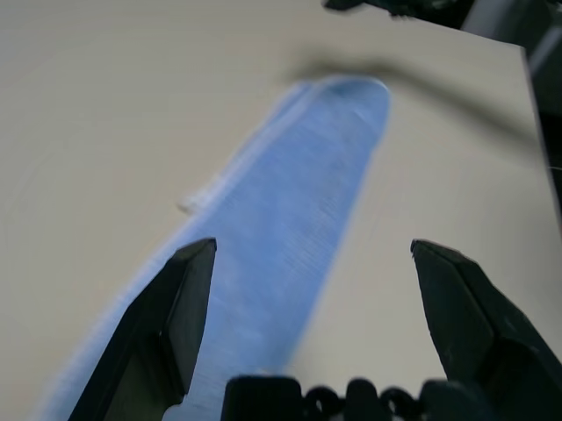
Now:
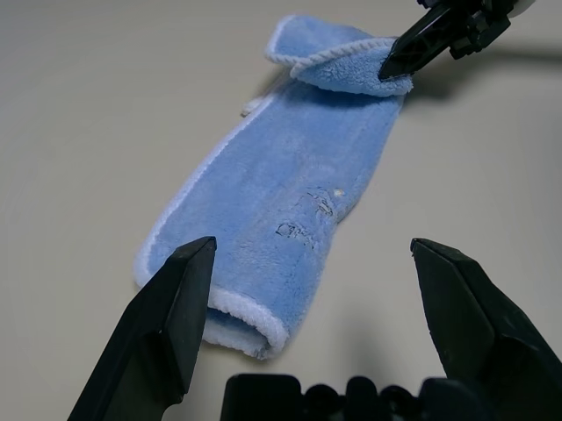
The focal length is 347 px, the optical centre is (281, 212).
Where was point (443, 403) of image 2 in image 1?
on the gripper
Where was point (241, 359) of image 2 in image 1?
hidden
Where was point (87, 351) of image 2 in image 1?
hidden
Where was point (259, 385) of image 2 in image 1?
on the gripper
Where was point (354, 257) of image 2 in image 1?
[337, 310]
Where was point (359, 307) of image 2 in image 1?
[339, 352]
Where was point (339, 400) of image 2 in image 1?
on the gripper
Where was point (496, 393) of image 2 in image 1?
on the gripper
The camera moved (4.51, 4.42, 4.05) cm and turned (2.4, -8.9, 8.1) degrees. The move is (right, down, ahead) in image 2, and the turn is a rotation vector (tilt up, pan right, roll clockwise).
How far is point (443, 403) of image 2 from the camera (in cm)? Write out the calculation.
Match in image 1: it moves with the camera, so can't triangulate
Estimated depth ≈ 6.0 cm
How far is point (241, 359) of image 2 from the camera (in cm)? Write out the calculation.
Match in image 1: hidden, so can't triangulate
Estimated depth ≈ 15.3 cm
